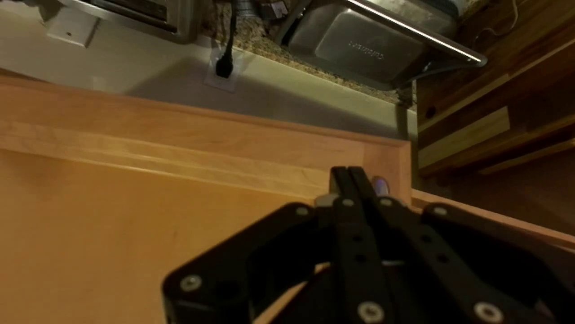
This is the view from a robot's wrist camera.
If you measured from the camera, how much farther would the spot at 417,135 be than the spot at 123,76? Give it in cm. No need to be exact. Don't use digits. Twenty-one centimetres.
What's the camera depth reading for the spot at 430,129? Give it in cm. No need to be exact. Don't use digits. Seventy-six centimetres.
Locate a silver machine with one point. 359,50
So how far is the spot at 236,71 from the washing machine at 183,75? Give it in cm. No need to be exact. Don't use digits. Washing machine not found.
